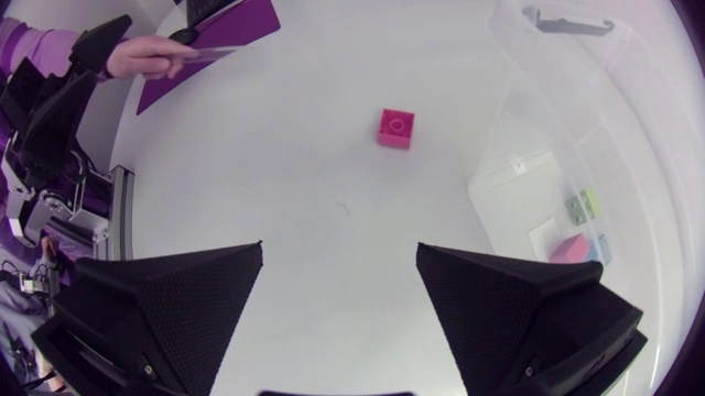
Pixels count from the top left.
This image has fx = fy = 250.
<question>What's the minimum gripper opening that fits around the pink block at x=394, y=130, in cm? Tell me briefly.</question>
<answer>3.1 centimetres, roughly.</answer>
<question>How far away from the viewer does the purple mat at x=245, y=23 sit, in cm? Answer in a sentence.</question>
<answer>It's roughly 40.7 centimetres from the lens.</answer>
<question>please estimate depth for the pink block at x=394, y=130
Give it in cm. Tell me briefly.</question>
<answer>Depth: 23.1 centimetres.</answer>
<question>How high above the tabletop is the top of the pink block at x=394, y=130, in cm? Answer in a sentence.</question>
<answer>Its top is 2.3 centimetres up.</answer>
